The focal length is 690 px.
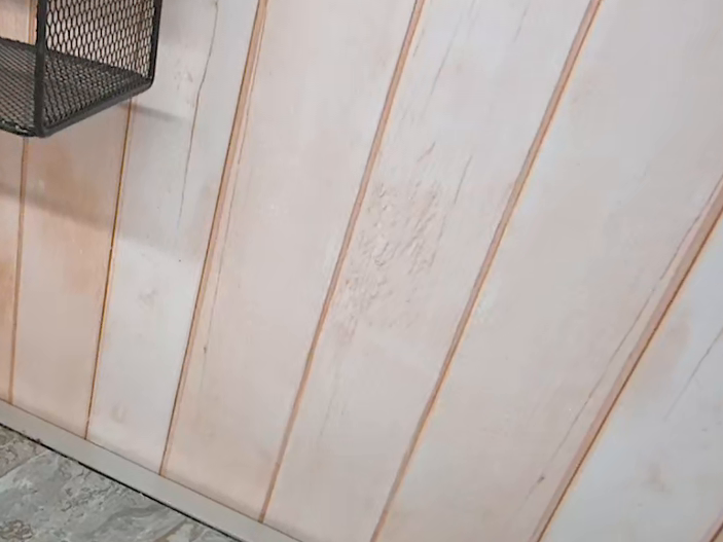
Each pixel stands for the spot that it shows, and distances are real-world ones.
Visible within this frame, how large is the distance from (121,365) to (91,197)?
12.2cm

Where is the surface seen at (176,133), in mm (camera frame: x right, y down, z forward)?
(-113, -81, 426)

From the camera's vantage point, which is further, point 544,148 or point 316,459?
point 316,459

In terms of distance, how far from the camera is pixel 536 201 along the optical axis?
0.402 meters

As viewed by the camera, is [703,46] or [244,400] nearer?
[703,46]

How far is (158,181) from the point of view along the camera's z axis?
439 mm

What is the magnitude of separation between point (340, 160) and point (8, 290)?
0.275m

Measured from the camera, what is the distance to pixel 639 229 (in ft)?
1.304

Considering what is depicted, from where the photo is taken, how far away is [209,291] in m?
0.457

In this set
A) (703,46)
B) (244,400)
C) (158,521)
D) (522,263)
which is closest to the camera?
(703,46)

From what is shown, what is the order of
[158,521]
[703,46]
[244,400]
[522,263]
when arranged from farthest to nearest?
[244,400] > [158,521] > [522,263] > [703,46]

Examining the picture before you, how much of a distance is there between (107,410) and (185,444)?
2.69 inches

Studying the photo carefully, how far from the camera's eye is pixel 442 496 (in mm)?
466

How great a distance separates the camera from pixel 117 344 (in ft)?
1.597

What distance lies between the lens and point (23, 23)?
384 millimetres

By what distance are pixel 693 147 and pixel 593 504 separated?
7.11 inches

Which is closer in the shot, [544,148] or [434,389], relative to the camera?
[544,148]

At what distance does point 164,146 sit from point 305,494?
0.790 ft

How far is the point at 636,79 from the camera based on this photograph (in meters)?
0.378

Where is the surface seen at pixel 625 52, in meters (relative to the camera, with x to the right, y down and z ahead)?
(0.104, -0.088, 0.376)

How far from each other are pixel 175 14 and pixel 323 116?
103 millimetres

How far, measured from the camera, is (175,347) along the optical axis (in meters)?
0.476

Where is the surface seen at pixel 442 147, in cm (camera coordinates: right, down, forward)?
(3.5, -5.9, 40.2)
